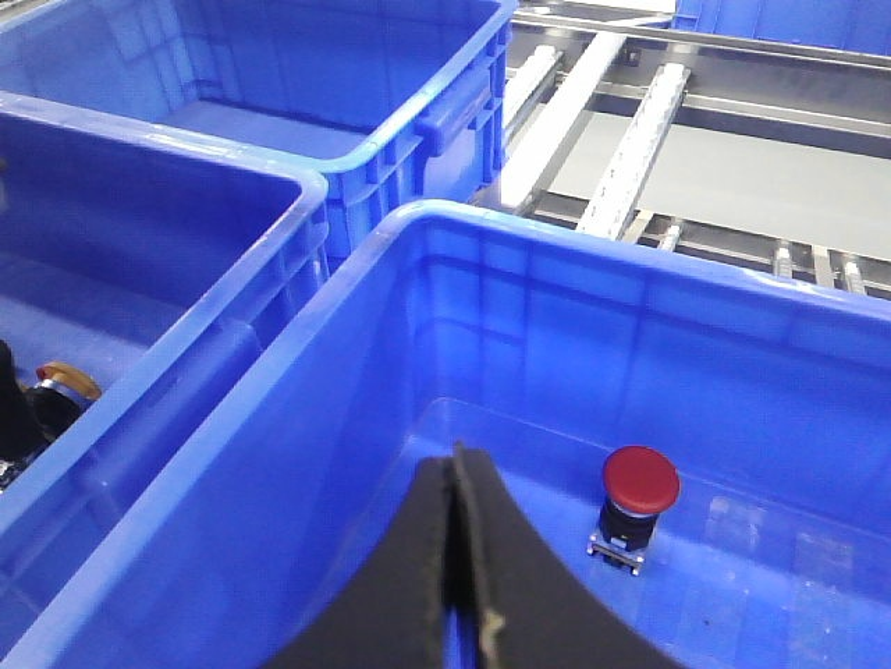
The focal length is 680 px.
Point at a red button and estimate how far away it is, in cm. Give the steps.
Position in the image: (642, 481)
Edge pixels: (603, 480), (678, 480)
Span in the image = 678 - 603 = 75 px
Real span ≈ 3.8 cm
Depth = focal length × real span / span in the image = 680 × 3.8 / 75 = 34.5 cm
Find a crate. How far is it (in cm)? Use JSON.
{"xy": [156, 261], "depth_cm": 53.3}
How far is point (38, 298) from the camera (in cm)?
58.2
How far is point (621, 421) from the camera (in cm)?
43.0
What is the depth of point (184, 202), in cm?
46.9
